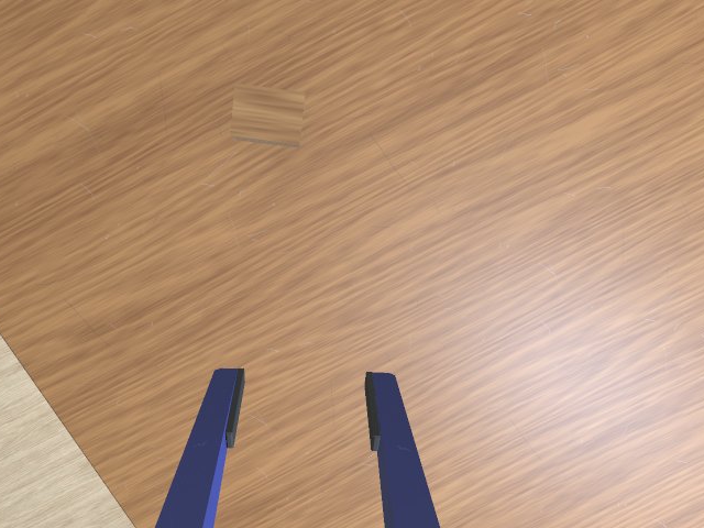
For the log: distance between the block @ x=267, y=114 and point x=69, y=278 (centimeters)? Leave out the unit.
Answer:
14.3
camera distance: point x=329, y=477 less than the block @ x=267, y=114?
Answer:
No.
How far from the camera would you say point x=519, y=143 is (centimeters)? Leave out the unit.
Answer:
27.6
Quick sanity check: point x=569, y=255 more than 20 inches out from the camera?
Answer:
No.
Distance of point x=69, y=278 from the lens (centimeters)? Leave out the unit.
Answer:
26.3
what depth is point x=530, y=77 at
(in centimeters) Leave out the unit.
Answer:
27.1
